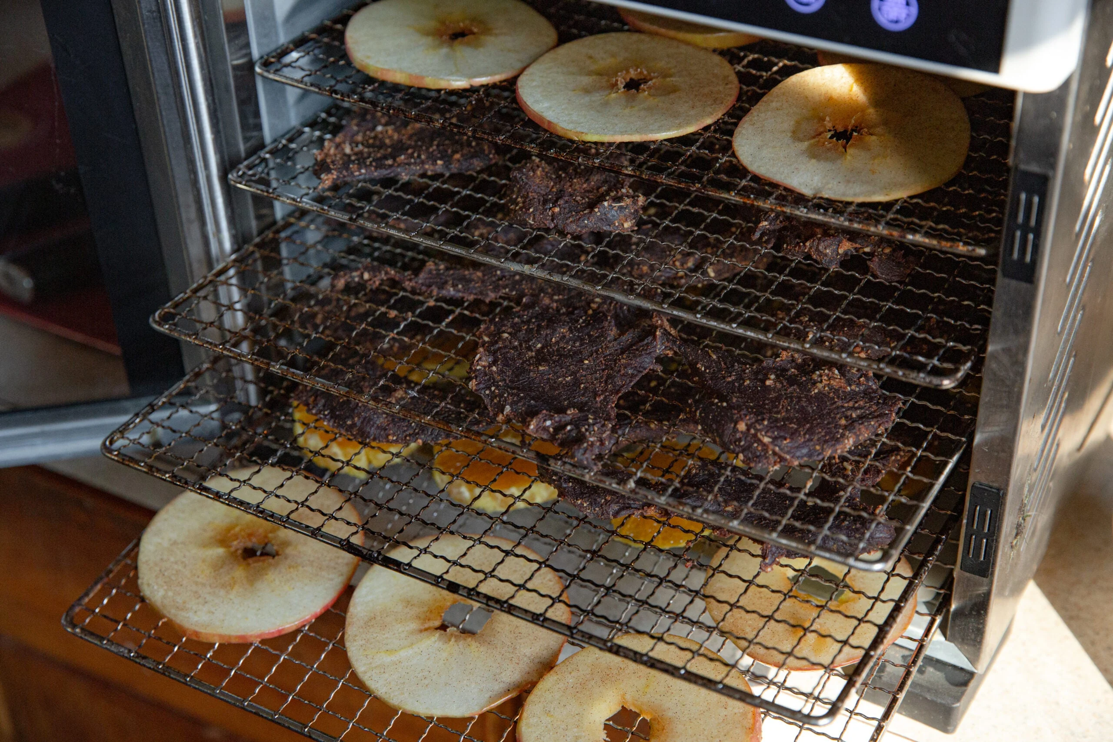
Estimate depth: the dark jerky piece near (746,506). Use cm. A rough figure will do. Roughly 52 cm.
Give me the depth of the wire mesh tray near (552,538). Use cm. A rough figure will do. I'd estimate 55 cm.
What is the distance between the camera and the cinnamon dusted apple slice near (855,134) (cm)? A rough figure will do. The cinnamon dusted apple slice near (855,134) sits about 52 cm away.
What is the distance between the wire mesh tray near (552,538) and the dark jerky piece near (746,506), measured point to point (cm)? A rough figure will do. My estimate is 7 cm.
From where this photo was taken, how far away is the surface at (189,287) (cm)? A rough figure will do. The surface at (189,287) sits about 59 cm away.
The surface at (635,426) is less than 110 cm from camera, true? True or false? True
